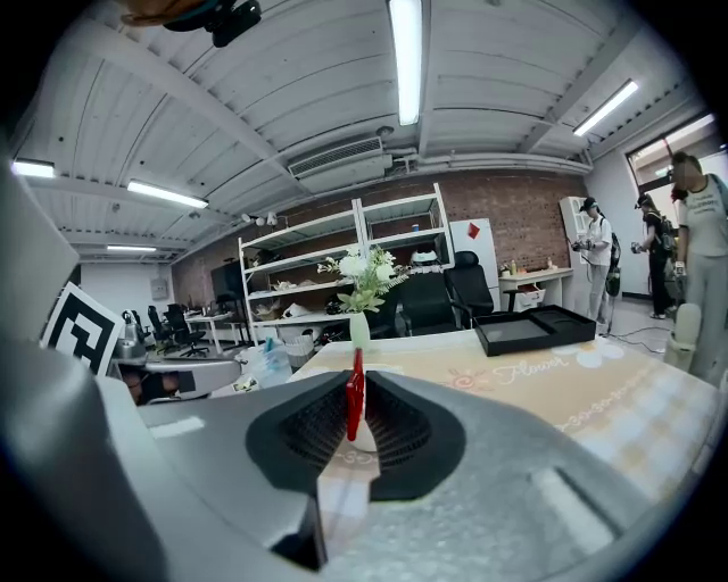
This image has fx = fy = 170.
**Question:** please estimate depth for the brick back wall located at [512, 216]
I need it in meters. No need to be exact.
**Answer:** Somewhere near 2.07 m.

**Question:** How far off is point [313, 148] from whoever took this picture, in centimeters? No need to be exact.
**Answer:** Somewhere near 187 cm.

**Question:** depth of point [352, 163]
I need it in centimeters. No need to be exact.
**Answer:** 197 cm from the camera.

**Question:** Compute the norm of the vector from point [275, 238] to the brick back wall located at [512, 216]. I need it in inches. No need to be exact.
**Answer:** My estimate is 144 in.

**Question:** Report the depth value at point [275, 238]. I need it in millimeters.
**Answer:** It's about 2298 mm away.

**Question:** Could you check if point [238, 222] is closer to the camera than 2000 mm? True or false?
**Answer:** false

